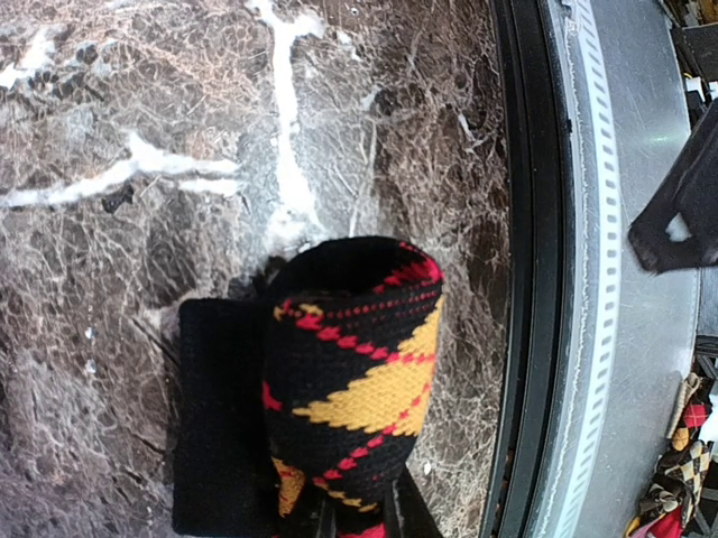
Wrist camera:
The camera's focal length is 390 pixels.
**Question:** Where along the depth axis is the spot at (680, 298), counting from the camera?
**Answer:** 32.7 centimetres

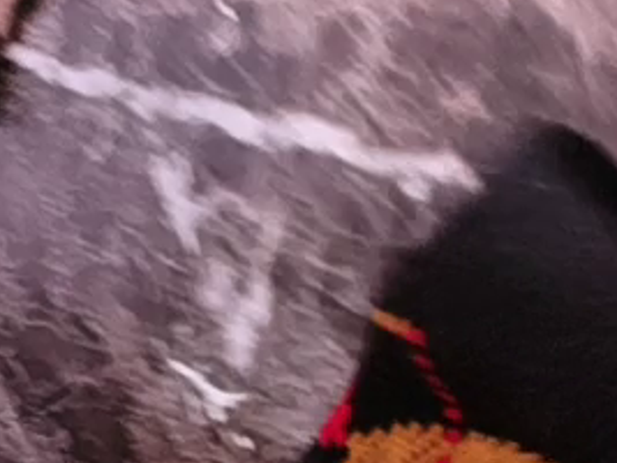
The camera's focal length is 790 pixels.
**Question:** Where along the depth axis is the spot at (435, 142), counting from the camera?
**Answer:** 11.0 centimetres

